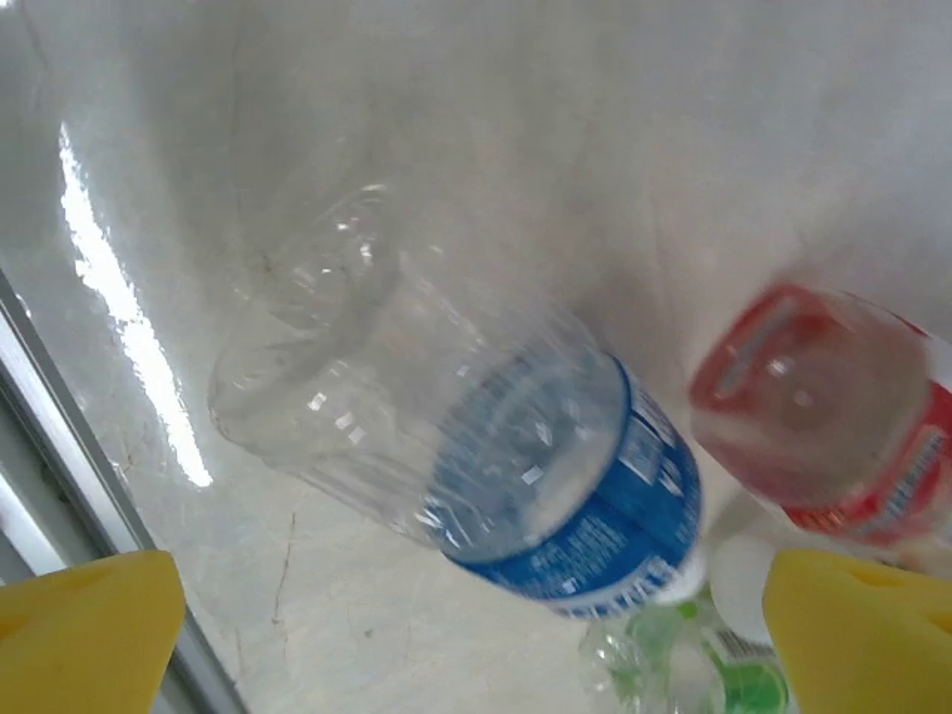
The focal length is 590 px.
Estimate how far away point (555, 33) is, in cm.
13.2
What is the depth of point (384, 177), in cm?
13.9
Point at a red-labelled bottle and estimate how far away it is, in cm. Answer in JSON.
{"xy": [833, 432], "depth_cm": 15.5}
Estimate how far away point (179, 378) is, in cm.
15.0
